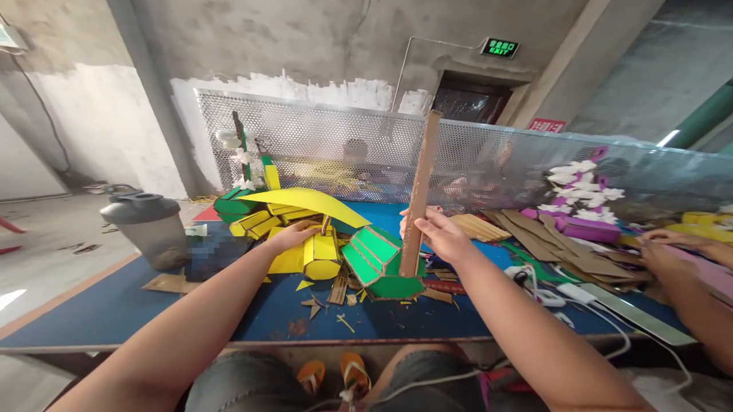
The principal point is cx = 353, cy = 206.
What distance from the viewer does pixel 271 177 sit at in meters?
0.631

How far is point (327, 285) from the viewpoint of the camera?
0.387m

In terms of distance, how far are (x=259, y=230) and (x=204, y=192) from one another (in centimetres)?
278.8

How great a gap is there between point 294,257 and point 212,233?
310 mm

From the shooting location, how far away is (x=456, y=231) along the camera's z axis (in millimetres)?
280

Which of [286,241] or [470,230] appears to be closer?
[286,241]

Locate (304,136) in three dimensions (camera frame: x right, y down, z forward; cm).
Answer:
(-17.5, -33.0, 63.7)

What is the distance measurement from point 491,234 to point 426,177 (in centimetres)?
56.6

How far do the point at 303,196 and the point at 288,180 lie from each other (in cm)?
19.6

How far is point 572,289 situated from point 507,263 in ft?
0.438

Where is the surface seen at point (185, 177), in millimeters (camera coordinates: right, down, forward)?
(-2140, -483, 2286)

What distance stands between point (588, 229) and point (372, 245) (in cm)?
93.1

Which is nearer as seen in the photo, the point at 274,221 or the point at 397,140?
the point at 274,221

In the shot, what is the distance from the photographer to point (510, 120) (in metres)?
2.042

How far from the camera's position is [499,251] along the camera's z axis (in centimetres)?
59.2

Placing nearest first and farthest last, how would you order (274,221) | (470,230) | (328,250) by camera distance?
(328,250) → (274,221) → (470,230)

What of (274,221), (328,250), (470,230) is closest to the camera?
(328,250)

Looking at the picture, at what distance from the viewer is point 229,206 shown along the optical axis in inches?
21.41

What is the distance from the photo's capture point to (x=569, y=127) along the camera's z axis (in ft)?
6.430

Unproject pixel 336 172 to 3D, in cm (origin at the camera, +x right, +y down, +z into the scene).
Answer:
(-7.0, -18.4, 73.2)

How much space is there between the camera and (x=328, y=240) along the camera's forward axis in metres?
0.429

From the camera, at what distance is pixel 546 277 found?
0.495 m
